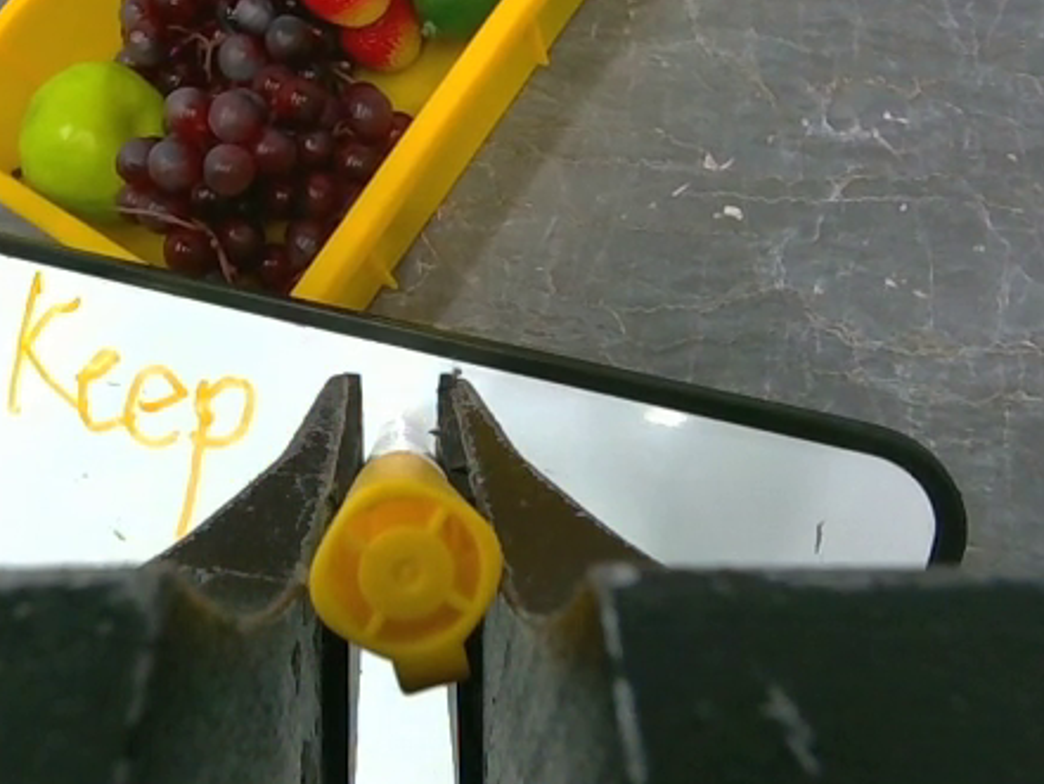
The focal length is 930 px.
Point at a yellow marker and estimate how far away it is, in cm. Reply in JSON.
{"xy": [406, 574], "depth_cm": 7.6}
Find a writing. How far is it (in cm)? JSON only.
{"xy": [159, 408], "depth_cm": 25.7}
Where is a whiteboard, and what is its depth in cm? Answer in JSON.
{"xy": [100, 401], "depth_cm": 26.4}
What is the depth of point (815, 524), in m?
0.20
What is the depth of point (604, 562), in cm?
7.9
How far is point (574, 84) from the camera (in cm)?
42.1
